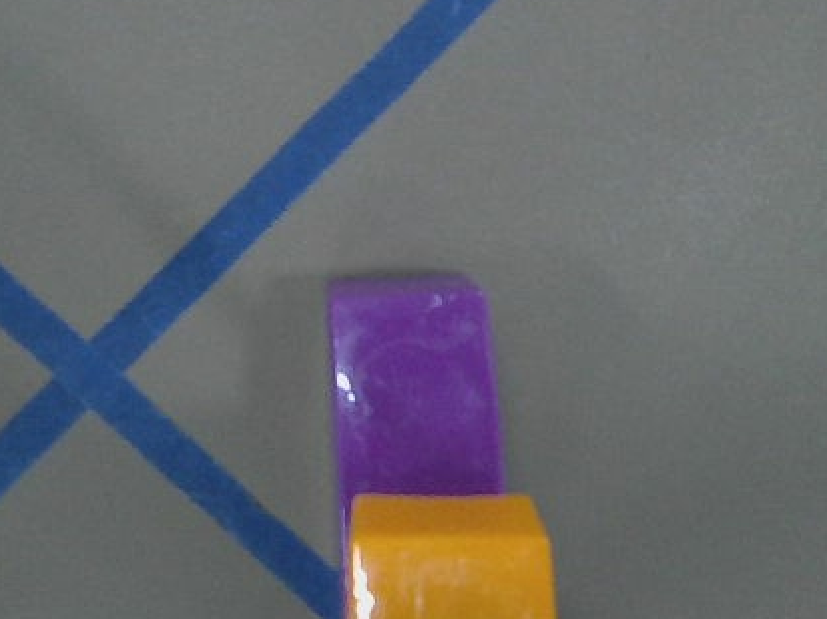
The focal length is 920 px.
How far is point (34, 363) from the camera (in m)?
0.19
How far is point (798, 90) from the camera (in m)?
0.20
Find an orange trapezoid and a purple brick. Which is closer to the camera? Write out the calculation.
Orange trapezoid: at (453, 600), depth ≈ 13.5 cm
Purple brick: at (415, 389), depth ≈ 16.7 cm
Depths: 13.5 < 16.7
Closer to the camera: orange trapezoid
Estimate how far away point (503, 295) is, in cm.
19.6
